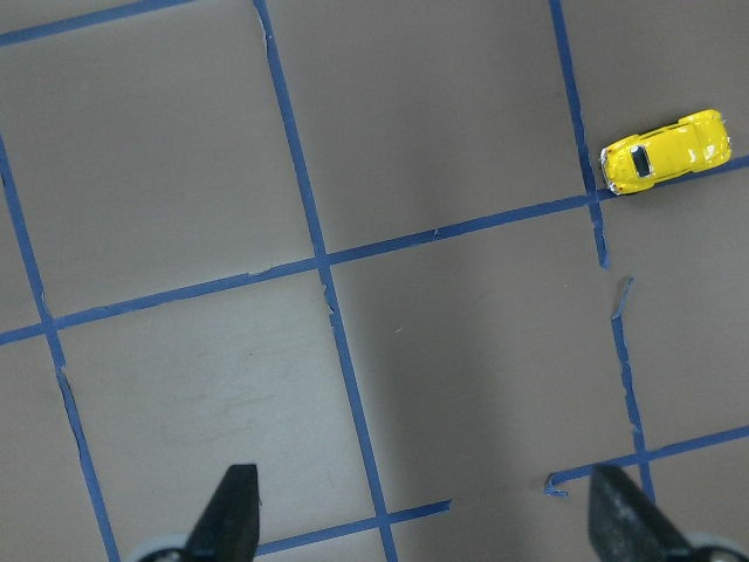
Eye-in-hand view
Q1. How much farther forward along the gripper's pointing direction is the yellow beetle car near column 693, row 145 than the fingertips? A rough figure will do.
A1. approximately 0.30 metres

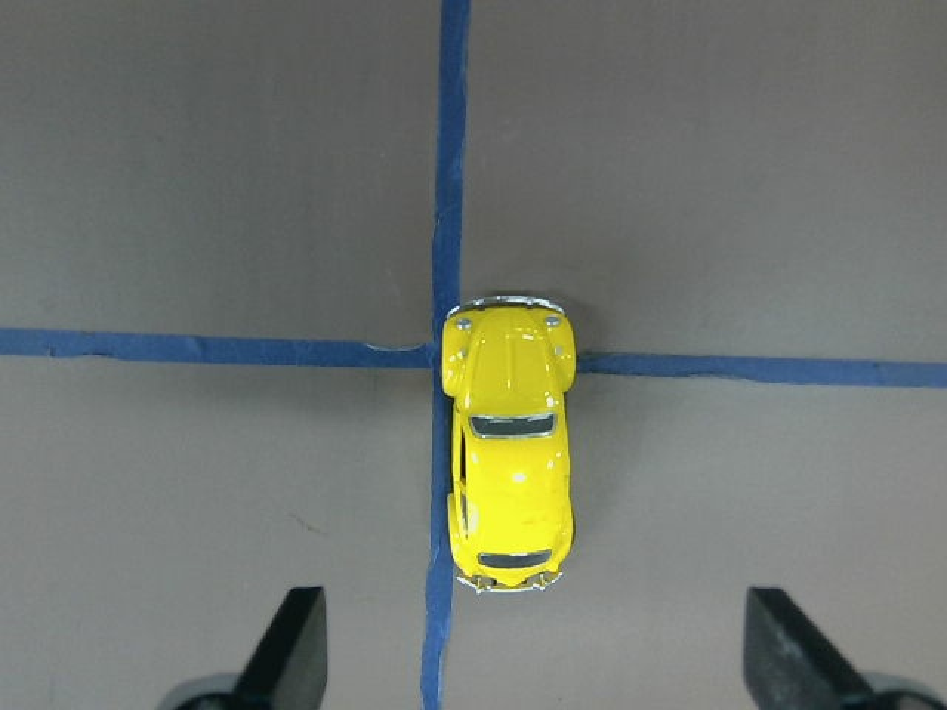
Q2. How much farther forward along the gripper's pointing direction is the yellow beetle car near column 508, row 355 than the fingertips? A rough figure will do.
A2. approximately 0.08 metres

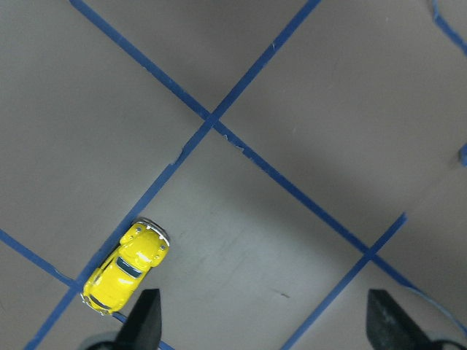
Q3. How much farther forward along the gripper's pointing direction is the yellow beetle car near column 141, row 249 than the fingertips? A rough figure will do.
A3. approximately 0.19 metres

